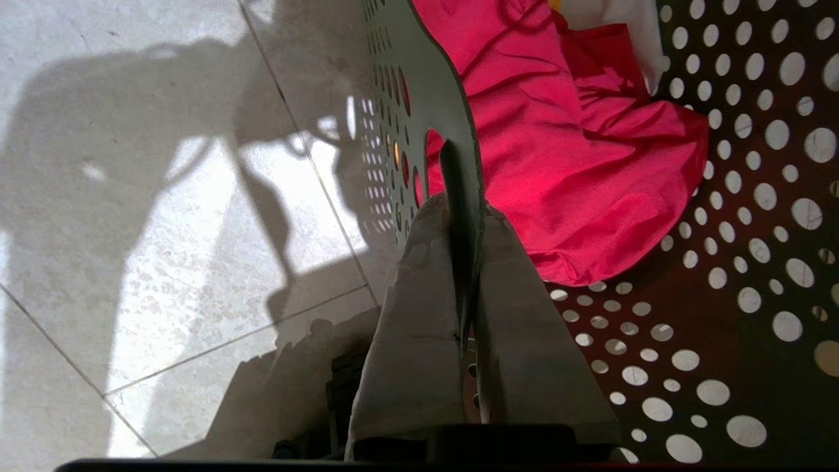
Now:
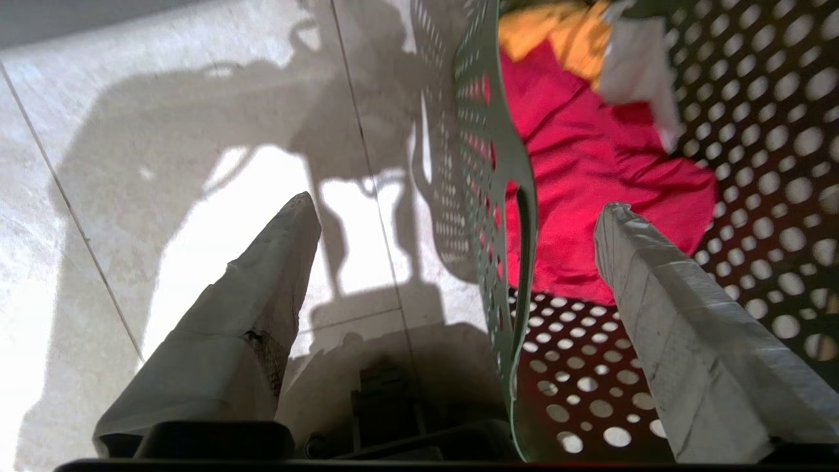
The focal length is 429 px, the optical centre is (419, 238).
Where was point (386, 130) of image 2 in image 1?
[309, 85]
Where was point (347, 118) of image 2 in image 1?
[260, 78]
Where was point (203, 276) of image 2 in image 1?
[136, 285]
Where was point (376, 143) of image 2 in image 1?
[301, 102]
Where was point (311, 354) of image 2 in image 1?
[279, 349]
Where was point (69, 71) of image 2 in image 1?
out of view
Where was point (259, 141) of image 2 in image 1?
[162, 122]
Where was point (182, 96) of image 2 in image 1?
[52, 81]
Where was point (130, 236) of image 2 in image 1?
[38, 256]
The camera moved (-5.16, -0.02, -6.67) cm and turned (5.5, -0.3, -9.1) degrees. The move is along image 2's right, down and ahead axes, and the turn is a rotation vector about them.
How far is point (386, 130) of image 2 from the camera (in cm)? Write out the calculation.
In image 1: (309, 85)
Lens distortion: small
With the camera's turn undone = (309, 85) rotated by (-5.5, 0.3, 9.1) degrees = (336, 115)
Parallax in x = 336 - 386 = -50 px
Pixels from centre = 336 - 419 = -83 px
Depth = (focal length * move right - pixels from centre * move ahead) / parallax = (429 * (-5.16) - (-83) * (-6.67)) / (-50) = (-2213.64 - 553.61) / (-50) = -2767.25 / (-50) = 55.3 cm
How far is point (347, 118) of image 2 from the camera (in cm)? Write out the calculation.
In image 1: (260, 78)
Lens distortion: small
With the camera's turn undone = (260, 78) rotated by (-5.5, 0.3, 9.1) degrees = (291, 102)
Parallax in x = 291 - 347 = -56 px
Pixels from centre = 291 - 419 = -128 px
Depth = (focal length * move right - pixels from centre * move ahead) / parallax = (429 * (-5.16) - (-128) * (-6.67)) / (-56) = (-2213.64 - 853.76) / (-56) = -3067.4 / (-56) = 54.8 cm
